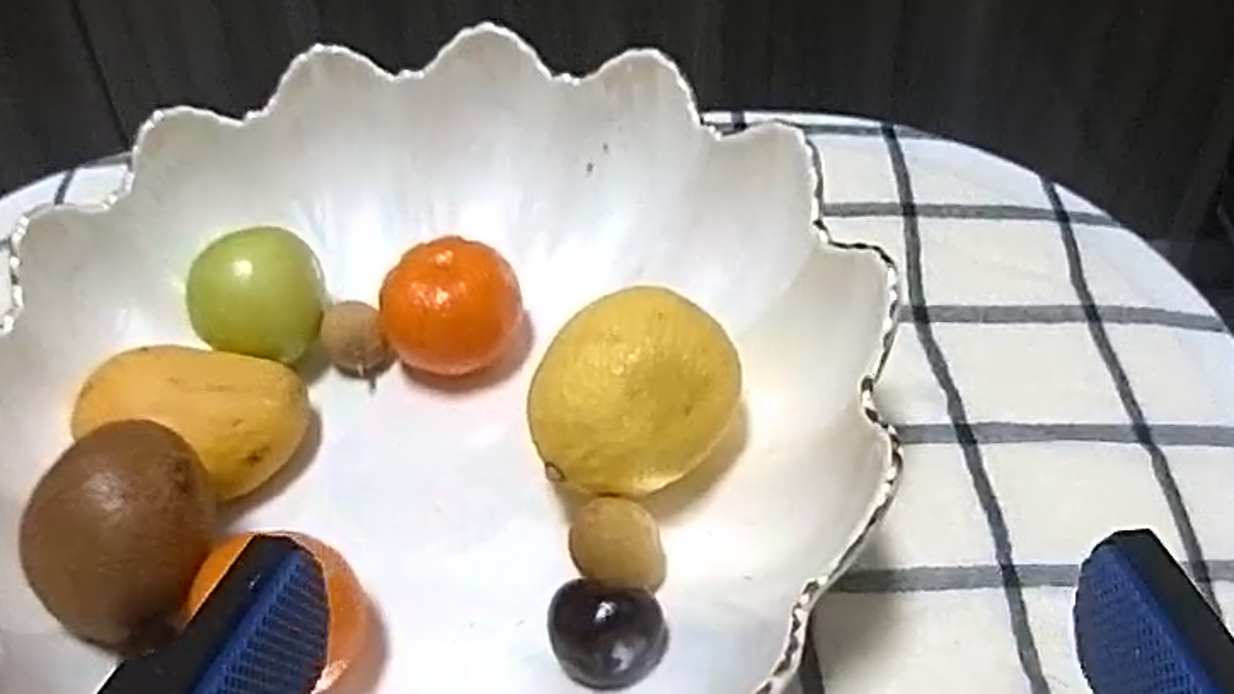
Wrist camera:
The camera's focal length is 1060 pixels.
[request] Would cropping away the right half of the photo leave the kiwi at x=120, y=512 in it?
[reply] yes
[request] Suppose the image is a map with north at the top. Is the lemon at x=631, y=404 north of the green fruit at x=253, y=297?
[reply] no
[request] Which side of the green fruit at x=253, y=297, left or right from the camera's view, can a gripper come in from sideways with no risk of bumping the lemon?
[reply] left
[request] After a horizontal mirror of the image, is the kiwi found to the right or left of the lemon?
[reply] right
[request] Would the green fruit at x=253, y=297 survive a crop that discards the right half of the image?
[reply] yes
